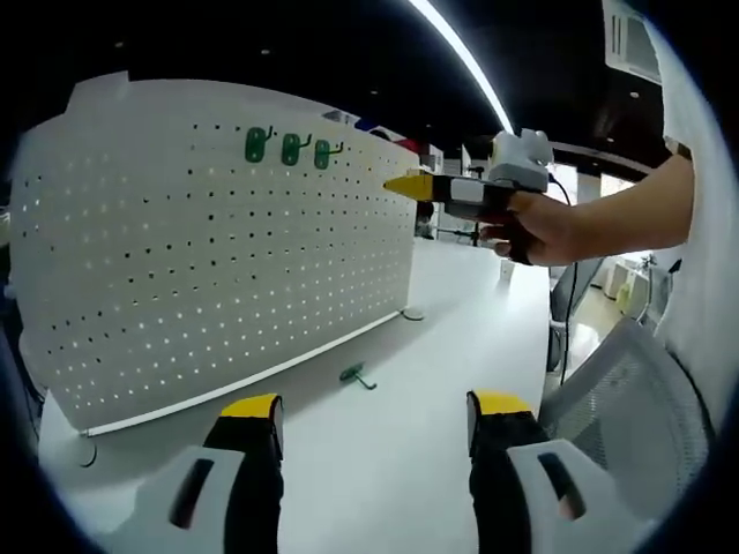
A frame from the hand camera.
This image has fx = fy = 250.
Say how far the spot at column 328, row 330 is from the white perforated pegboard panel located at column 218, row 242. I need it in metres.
That's roughly 0.237 m.
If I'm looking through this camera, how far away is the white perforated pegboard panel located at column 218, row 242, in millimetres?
Close to 233 mm.
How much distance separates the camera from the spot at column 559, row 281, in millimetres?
That's 1014 mm.
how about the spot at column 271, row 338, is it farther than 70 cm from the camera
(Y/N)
N
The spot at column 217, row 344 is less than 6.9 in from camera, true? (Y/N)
N
